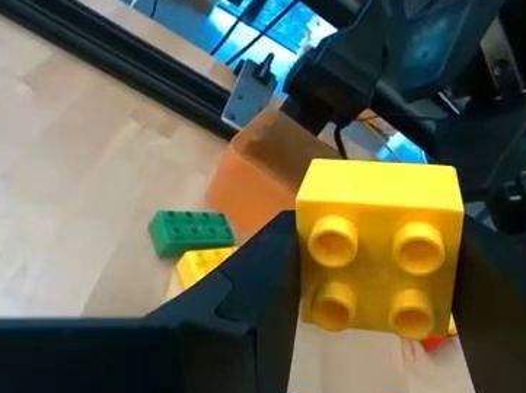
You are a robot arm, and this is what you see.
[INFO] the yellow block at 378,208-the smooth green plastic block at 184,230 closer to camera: yellow block
